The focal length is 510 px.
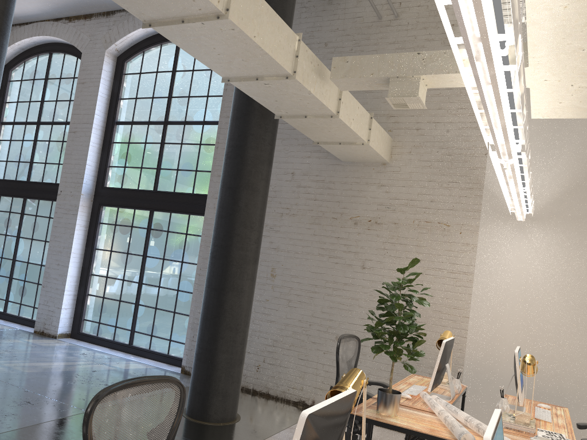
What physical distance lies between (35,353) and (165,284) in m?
1.94

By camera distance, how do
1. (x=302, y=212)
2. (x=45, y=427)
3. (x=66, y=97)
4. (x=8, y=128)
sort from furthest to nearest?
(x=8, y=128)
(x=66, y=97)
(x=302, y=212)
(x=45, y=427)

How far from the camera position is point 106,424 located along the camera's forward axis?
202 cm

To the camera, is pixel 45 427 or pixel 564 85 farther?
pixel 45 427

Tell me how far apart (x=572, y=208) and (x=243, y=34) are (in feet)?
12.6

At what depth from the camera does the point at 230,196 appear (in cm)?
522

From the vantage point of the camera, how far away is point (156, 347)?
24.8ft

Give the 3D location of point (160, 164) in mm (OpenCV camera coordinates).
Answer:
(-2077, -998, 7954)

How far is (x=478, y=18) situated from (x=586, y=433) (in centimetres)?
483

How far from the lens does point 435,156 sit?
579cm

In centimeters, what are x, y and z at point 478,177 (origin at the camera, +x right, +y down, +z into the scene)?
(202, -55, 555)

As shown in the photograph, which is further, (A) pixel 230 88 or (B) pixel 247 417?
(A) pixel 230 88

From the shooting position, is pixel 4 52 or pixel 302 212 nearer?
pixel 4 52

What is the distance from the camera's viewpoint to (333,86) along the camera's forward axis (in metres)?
4.33

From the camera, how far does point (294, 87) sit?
3.89 meters

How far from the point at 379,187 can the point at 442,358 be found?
99.9 inches

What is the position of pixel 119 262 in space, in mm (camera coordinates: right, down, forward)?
(-2767, 545, 8084)

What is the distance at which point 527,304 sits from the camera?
5187mm

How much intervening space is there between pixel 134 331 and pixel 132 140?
307 cm

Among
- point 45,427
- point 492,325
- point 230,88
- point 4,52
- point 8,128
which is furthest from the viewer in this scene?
point 8,128

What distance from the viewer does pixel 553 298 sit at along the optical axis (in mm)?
5091

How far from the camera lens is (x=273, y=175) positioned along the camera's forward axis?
6679 mm

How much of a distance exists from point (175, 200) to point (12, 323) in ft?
12.7
